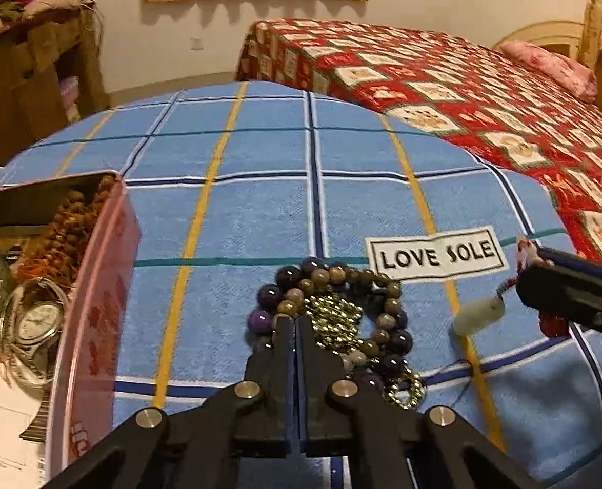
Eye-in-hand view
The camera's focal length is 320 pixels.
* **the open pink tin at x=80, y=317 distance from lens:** 0.105 m
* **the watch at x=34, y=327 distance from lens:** 0.116 m
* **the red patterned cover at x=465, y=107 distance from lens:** 0.415 m
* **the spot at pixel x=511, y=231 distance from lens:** 0.192 m
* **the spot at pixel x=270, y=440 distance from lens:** 0.065 m
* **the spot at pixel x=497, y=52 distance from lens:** 1.381 m
